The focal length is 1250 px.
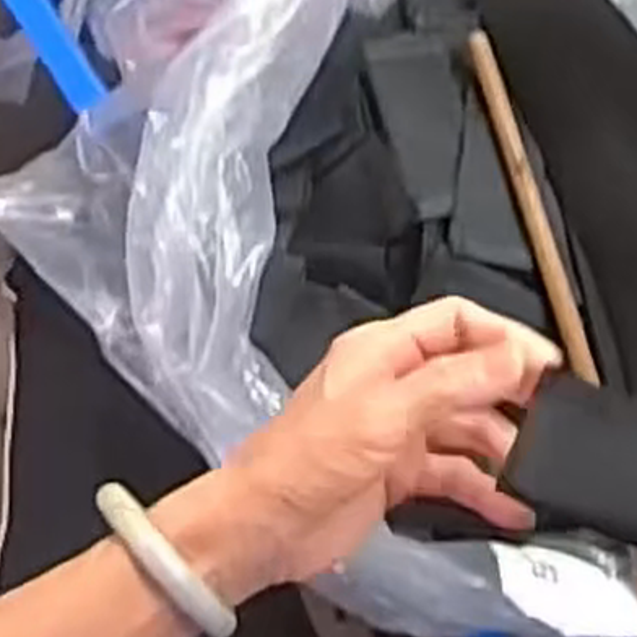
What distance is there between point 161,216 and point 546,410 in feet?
0.700

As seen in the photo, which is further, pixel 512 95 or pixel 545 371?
pixel 512 95

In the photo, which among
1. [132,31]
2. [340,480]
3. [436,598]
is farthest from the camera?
[132,31]

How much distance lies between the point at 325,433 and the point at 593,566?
10.19 inches

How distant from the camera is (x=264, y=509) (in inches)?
17.39

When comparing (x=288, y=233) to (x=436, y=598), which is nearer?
(x=436, y=598)

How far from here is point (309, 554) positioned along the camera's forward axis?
0.461 metres

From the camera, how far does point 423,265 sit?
0.666 metres

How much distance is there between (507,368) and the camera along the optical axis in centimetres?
43.5

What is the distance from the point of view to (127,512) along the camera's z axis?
1.469 feet

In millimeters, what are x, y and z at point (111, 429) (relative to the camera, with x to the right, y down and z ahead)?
(-108, 58, 674)

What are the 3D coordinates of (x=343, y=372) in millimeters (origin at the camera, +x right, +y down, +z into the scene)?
(9, 20, 458)

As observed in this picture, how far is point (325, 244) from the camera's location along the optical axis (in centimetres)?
67.7

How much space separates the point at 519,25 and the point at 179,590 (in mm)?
389

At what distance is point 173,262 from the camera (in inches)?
22.69

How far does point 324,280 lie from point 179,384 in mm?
120

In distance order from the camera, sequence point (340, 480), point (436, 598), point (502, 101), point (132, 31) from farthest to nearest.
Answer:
point (132, 31) > point (502, 101) > point (436, 598) > point (340, 480)

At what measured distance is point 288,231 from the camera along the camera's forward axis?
681mm

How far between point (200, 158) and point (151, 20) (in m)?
0.409

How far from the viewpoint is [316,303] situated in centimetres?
65.8

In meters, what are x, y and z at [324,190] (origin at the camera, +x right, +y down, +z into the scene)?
(0.003, -0.069, 0.678)

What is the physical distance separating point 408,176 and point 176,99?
0.446 ft
